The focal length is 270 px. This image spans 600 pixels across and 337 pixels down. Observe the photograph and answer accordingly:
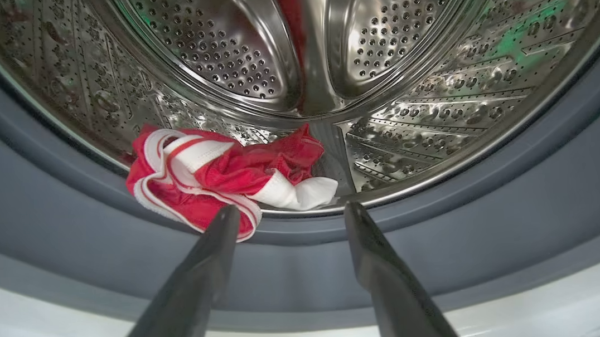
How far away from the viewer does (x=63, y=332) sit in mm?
108

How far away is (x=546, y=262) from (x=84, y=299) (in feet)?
0.691

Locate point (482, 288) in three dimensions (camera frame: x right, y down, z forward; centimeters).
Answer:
(9.4, 6.2, 13.8)

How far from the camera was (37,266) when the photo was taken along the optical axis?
109 mm

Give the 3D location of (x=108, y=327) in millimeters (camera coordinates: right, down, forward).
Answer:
(-85, 71, 118)

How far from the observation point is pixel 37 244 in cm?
11.4

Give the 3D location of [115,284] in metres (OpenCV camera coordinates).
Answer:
(-0.091, 0.058, 0.133)

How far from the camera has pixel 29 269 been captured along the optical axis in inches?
4.18

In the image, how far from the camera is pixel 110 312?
12.1cm

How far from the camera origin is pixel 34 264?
0.109 meters

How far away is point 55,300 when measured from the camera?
108 mm

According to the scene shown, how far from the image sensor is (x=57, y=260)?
118mm

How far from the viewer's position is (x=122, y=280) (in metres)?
0.136
